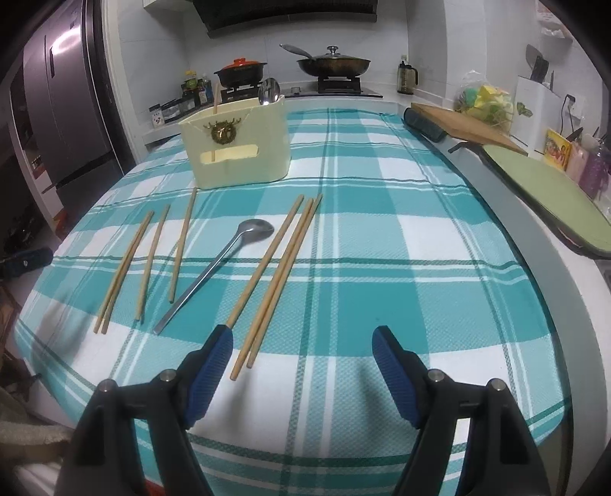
1. Estimate how far from the lens the surface at column 215, row 305 is. I need it in centimetres. Just the number.
20.0
2. how far away is the surface at column 349, row 310 from the camera in this shot
I need it in centimetres. Just the number.
18.7
3. Range to the surface at column 155, row 102 (centimetres)? Just the number.
74.5
4. Report the depth value at the surface at column 136, row 245. I need it in centimetres. Just the number.
27.6
5. Tell me the distance from the viewpoint to the surface at column 120, row 351. I need it in centimetres. Just the number.
16.6
6. Of the surface at column 312, row 244 and the surface at column 118, row 209, which has the smaller depth?
surface at column 312, row 244
